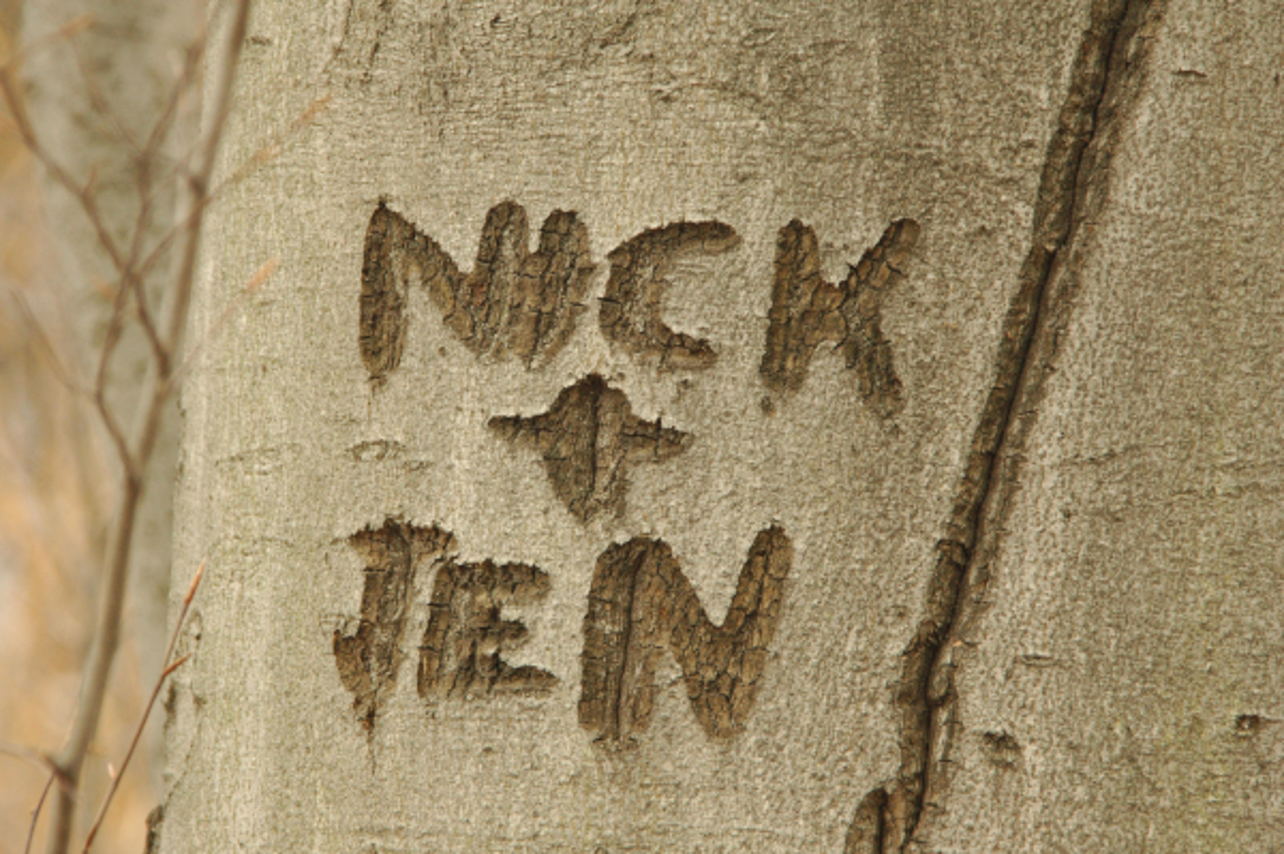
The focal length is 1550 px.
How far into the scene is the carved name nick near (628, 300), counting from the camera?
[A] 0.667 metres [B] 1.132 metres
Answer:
A
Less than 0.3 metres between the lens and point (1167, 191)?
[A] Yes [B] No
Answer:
B
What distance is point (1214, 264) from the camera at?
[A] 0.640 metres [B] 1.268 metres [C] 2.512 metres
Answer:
A
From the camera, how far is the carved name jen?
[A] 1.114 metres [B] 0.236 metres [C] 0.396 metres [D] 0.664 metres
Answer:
D
